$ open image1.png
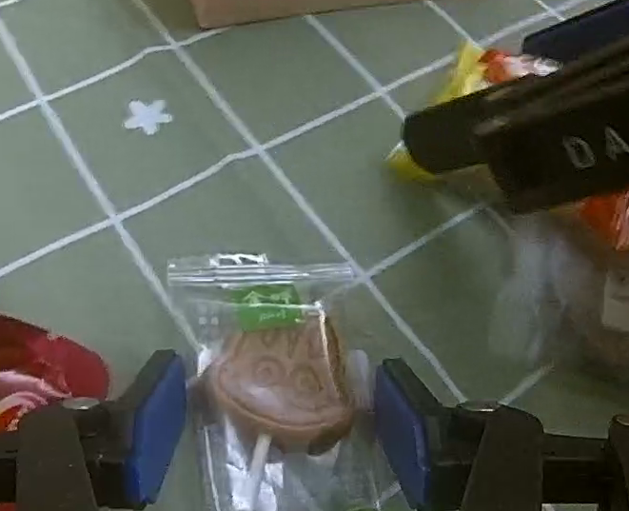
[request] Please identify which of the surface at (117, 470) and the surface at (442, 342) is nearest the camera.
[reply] The surface at (117, 470), by the look of it.
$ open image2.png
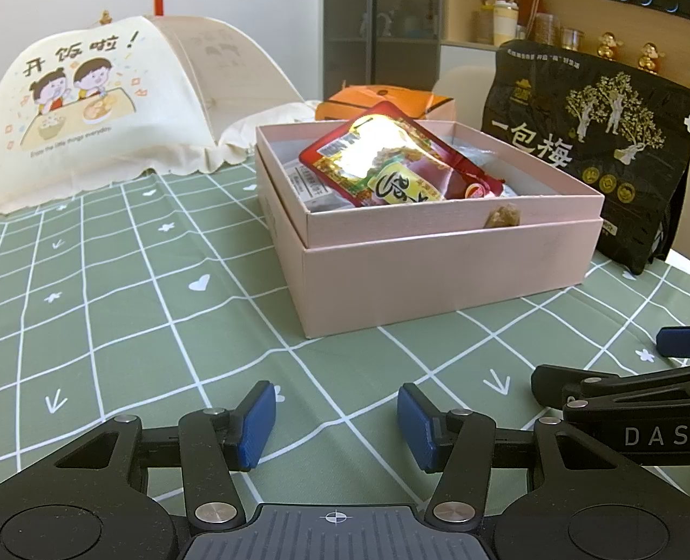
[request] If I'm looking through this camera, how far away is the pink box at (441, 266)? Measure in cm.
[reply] It's roughly 20 centimetres from the lens.
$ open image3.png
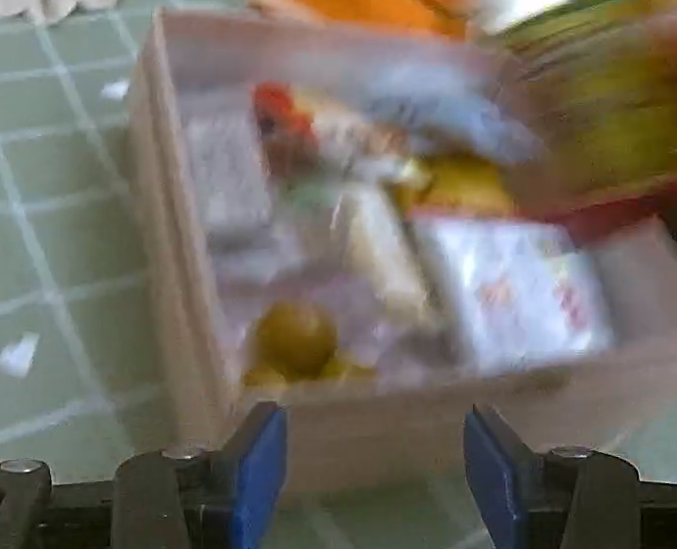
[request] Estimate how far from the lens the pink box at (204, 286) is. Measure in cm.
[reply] The depth is 20 centimetres.
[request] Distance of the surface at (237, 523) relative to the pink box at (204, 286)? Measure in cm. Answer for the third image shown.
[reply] Around 12 centimetres.
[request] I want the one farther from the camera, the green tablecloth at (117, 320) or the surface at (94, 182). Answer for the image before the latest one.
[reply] The surface at (94, 182) is deeper.
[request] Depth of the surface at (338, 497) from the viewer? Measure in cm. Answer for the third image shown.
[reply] 24 centimetres, roughly.
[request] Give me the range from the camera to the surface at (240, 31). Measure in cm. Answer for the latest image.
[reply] It's 32 centimetres away.
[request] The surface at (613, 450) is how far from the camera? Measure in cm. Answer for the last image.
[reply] The depth is 29 centimetres.
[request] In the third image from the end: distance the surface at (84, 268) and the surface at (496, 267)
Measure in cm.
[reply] Close to 11 centimetres.
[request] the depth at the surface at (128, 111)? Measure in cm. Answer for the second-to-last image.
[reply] That's 41 centimetres.
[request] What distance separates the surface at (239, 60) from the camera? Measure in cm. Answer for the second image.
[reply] I'd say 70 centimetres.
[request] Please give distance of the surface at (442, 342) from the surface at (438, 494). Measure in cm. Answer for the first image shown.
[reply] Estimated: 9 centimetres.
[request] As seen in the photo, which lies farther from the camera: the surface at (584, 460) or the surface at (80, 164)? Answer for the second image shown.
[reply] The more distant is the surface at (80, 164).
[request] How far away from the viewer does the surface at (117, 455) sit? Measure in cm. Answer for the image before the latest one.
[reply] Estimated at 7 centimetres.
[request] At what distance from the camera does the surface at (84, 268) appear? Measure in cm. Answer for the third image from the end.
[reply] 18 centimetres from the camera.
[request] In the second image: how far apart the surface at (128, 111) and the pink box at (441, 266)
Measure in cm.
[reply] Somewhere around 43 centimetres.
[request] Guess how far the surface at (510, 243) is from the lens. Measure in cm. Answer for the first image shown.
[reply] Estimated at 21 centimetres.
